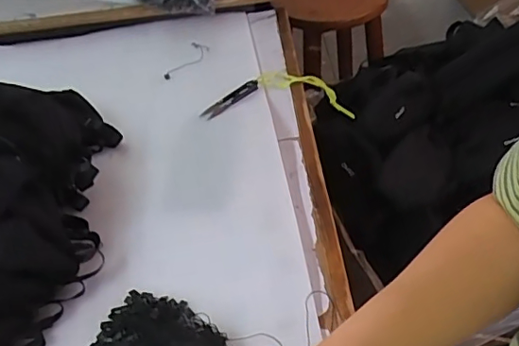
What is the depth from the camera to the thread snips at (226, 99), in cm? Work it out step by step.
Opposite edges: (201, 118), (258, 81)
True size across the view ≈ 9.0 cm
Apparent size = √((258 - 201)² + (118 - 81)²) = 68 px
Focal length ≈ 530 px
Distance from the camera = focal length × true size / apparent size = 530 × 9.0 / 68 = 70.1 cm
